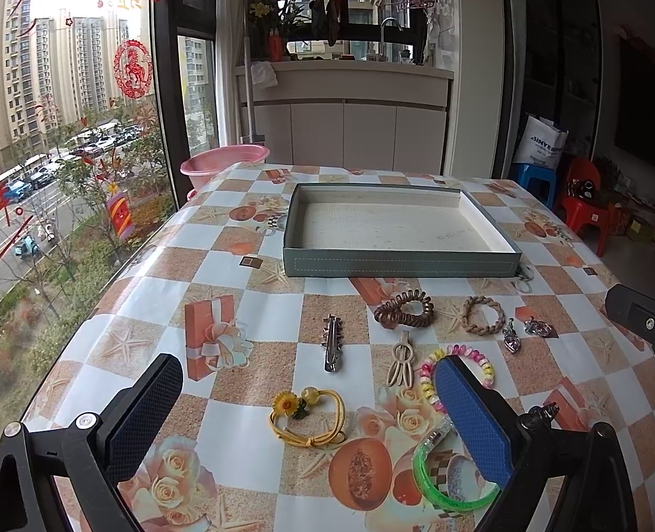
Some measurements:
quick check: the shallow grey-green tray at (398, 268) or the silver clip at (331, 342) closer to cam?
silver clip
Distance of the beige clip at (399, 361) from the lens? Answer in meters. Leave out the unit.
0.238
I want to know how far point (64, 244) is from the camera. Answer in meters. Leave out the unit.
0.657
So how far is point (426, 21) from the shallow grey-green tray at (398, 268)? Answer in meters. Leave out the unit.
2.032
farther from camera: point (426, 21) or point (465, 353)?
point (426, 21)
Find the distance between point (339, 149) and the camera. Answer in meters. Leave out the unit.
1.635
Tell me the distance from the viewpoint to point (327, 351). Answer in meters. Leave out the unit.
0.245
